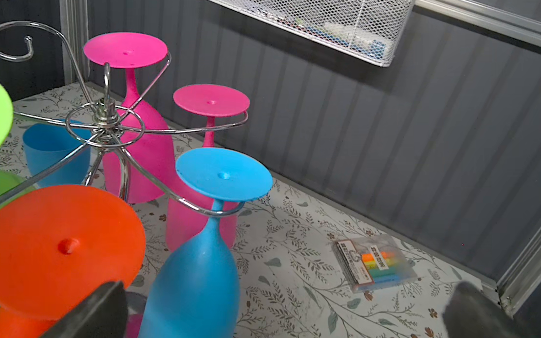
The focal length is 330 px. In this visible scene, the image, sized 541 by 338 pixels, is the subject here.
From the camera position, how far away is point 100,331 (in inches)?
3.42

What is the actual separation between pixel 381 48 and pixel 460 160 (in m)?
0.291

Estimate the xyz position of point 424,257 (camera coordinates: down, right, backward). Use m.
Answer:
(0.169, 0.322, -0.700)

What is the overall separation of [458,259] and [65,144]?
31.47 inches

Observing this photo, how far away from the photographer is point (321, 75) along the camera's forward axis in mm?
674

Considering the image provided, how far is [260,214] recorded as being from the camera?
27.53 inches

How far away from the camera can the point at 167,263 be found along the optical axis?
291mm

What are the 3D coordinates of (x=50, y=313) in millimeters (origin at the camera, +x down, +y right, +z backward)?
(60, -99, -166)

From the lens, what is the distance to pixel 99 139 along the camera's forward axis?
269 millimetres

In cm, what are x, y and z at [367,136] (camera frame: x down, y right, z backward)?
(-6.8, 21.1, -69.5)

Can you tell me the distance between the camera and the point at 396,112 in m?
0.644

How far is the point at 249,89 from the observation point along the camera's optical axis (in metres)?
0.769

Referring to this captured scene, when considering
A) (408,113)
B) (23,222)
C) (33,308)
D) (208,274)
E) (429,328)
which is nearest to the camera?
(33,308)

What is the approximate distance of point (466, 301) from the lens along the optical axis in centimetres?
9.1

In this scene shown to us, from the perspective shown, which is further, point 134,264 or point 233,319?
point 233,319

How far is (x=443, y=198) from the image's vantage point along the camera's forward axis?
689 mm

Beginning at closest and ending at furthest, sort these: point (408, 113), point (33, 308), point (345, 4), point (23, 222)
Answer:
point (33, 308) → point (23, 222) → point (345, 4) → point (408, 113)

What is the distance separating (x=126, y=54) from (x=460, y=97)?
1.834ft

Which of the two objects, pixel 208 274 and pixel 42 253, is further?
pixel 208 274

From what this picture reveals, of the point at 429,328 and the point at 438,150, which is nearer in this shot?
the point at 429,328

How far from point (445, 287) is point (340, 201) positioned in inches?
10.46

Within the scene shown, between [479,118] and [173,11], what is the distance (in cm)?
70.2

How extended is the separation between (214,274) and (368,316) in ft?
1.280
